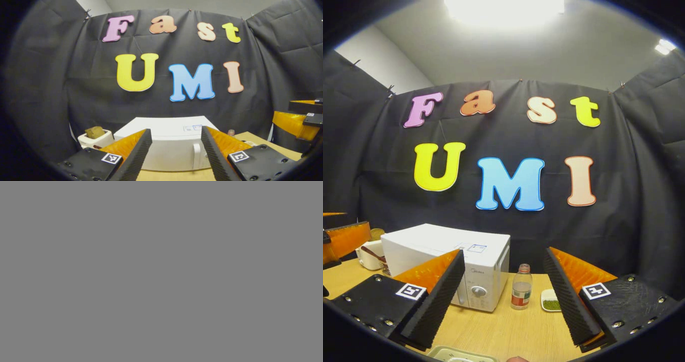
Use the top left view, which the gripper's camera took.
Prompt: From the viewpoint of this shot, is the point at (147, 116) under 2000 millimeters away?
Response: yes

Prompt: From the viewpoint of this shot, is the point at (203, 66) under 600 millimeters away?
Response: no

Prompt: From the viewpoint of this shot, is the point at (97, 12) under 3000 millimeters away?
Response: yes

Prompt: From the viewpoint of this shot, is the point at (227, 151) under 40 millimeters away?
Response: no

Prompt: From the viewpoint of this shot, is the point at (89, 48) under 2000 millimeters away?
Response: yes

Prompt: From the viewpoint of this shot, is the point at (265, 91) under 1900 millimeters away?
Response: yes

